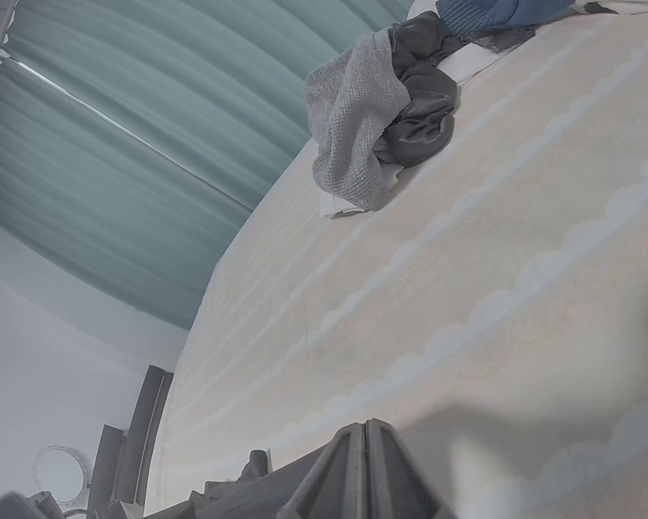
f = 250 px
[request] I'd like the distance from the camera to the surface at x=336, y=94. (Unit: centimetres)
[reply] 24.8
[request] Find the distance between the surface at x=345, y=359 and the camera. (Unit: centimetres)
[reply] 17.0
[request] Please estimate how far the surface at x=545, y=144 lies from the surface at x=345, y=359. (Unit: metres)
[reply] 0.199
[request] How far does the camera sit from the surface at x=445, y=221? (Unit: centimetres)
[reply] 16.0
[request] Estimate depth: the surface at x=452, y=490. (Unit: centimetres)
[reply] 7.0
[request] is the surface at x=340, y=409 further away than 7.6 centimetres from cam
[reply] Yes
